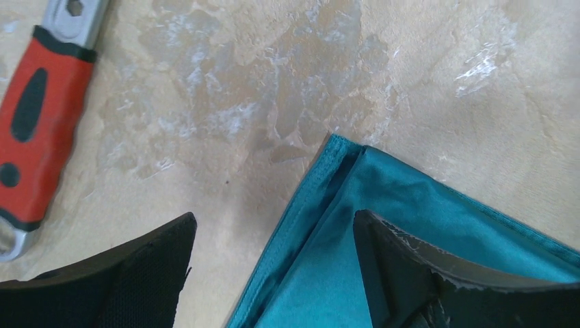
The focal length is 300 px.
The red-handled wrench @ (43,104) closer than 9 in to the fingertips? Return a boolean. -> True
Where's the cloth @ (305,290) relative to the claw, left or right? -> right
